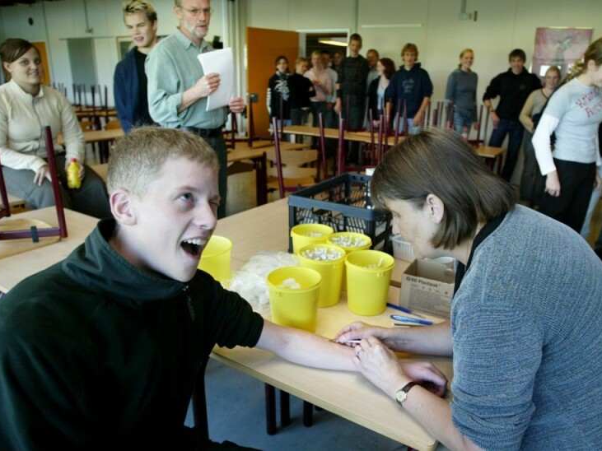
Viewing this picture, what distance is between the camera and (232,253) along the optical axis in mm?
1758

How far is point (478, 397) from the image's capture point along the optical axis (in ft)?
2.74

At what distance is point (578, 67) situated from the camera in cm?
253

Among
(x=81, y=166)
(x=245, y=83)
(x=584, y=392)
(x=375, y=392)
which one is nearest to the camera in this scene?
(x=584, y=392)

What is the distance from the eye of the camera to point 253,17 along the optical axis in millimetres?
8057

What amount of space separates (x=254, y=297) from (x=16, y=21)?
13.1 m

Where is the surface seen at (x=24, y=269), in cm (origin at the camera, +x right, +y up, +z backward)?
(-89, -14, -163)

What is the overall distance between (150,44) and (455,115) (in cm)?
399

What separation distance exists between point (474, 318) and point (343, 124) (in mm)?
1725

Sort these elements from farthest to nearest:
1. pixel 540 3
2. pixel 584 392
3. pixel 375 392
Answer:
1. pixel 540 3
2. pixel 375 392
3. pixel 584 392

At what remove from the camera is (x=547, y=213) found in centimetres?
263

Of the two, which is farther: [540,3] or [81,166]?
[540,3]

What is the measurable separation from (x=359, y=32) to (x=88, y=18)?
6093mm

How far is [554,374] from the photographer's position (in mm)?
858

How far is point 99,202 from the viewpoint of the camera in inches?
113

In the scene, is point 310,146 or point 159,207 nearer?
point 159,207

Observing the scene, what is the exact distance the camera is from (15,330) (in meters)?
0.77

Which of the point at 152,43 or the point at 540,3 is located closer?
the point at 152,43

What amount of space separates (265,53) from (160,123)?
5509 mm

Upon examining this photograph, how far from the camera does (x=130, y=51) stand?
9.84 ft

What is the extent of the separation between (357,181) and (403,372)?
995mm

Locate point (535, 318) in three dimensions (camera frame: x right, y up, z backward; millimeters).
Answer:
(405, -162, -811)

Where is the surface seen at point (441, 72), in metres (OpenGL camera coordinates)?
(1.85, 2.02, -6.29)
